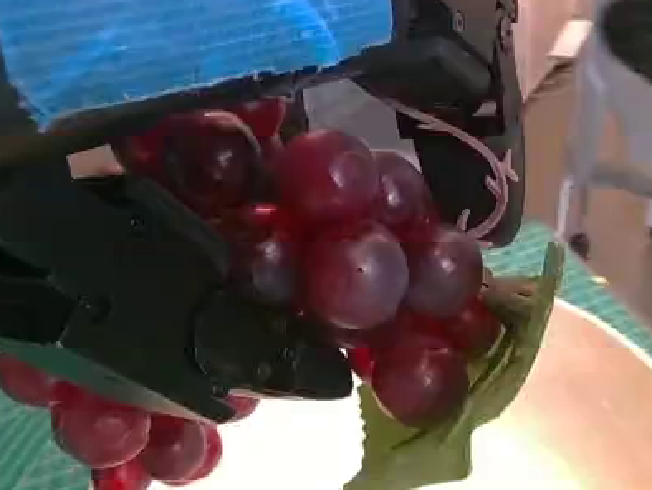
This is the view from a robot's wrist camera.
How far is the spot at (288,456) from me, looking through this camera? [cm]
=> 31.0 cm
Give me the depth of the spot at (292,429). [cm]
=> 31.4 cm
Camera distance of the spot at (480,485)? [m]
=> 0.297 m
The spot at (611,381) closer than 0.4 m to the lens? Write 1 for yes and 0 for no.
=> 1
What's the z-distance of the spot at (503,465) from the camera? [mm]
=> 302 mm
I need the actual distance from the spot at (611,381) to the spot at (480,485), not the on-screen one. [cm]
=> 7.6 cm
